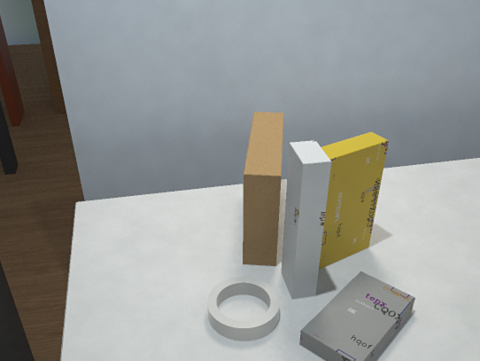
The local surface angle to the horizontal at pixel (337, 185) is 90 degrees.
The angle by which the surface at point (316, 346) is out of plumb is 1 degree.
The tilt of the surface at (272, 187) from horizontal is 90 degrees.
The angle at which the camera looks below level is 30 degrees.
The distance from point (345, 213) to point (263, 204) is 0.129 meters.
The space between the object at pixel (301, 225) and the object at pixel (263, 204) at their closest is 0.017 meters.
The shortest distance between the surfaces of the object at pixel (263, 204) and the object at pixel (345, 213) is 0.042 meters.
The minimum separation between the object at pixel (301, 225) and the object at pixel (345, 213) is 0.015 meters.
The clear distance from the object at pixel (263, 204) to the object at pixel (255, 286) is 0.056 meters.
